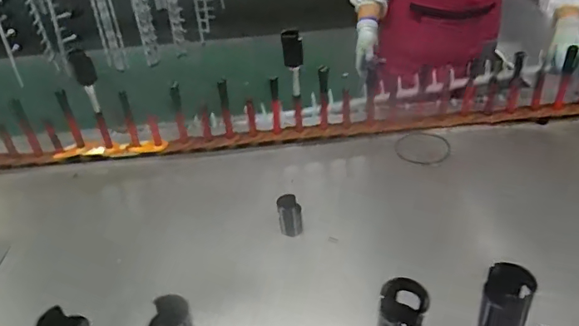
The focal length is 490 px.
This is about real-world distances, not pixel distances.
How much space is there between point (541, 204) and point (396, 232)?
313mm

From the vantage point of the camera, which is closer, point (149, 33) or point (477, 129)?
point (477, 129)

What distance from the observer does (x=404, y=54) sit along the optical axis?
147.4 cm

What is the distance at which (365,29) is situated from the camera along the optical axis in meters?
1.404

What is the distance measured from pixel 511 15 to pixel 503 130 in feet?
3.028

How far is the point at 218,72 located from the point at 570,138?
75.18 inches

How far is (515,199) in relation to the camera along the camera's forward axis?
41.82 inches

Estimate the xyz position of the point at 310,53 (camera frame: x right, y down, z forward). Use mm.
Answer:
(93, -478, 2136)

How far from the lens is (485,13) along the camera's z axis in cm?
138.4

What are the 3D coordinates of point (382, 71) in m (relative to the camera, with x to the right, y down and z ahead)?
(0.259, -0.254, 1.367)

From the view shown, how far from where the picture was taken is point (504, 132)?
1052 millimetres

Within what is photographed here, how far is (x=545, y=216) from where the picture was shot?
1.034 meters

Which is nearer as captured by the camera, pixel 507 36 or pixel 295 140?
pixel 295 140

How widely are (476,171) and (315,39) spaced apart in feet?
3.945

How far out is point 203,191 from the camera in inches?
40.66

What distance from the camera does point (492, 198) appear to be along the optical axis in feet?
3.545

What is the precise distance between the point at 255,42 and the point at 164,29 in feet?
1.811

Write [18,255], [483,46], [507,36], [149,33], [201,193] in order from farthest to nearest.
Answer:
[149,33] → [507,36] → [483,46] → [201,193] → [18,255]

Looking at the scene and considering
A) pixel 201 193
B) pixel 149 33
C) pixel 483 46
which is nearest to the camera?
pixel 201 193

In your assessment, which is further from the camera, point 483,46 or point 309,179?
point 483,46

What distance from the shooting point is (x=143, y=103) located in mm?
2437

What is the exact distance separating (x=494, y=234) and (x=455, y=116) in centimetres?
27.6

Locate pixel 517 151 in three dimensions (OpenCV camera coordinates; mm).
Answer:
(487, -24, 1048)
